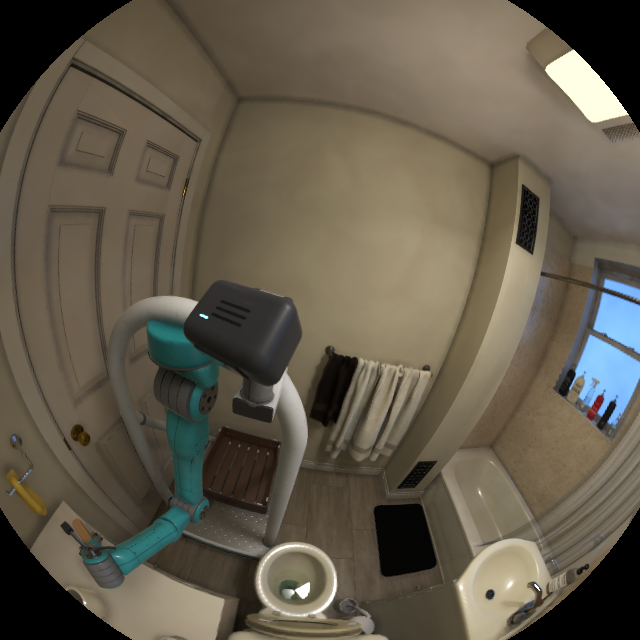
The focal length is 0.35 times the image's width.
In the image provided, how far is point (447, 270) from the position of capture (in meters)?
1.066

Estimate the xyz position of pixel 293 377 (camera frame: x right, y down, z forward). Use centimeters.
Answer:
(-15.6, 33.8, 128.1)

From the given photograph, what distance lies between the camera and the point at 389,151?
889mm

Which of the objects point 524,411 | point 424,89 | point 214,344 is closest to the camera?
point 214,344

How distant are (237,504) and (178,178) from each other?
5.424 feet

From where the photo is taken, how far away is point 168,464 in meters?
1.004

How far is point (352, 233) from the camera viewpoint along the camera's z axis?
3.394 feet

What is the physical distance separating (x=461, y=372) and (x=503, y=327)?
33.6 cm

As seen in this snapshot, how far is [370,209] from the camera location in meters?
0.994

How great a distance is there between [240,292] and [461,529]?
1.754 m

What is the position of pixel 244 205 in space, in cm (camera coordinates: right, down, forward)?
(-38.8, -58.8, 100.0)

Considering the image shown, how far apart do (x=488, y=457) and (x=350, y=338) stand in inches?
71.05

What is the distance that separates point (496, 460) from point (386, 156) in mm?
2516

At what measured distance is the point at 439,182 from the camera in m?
0.922

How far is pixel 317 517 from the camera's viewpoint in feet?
3.639

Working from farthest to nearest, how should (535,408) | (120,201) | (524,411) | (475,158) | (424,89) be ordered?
(524,411)
(535,408)
(475,158)
(424,89)
(120,201)

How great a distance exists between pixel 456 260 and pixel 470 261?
10.2 cm

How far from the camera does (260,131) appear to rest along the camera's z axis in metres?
0.868

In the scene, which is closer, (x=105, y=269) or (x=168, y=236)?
(x=105, y=269)

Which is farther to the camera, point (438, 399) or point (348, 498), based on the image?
point (348, 498)

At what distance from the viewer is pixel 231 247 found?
3.502ft

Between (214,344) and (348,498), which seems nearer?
(214,344)

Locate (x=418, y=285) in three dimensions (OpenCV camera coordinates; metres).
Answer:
(0.522, -0.183, 1.098)
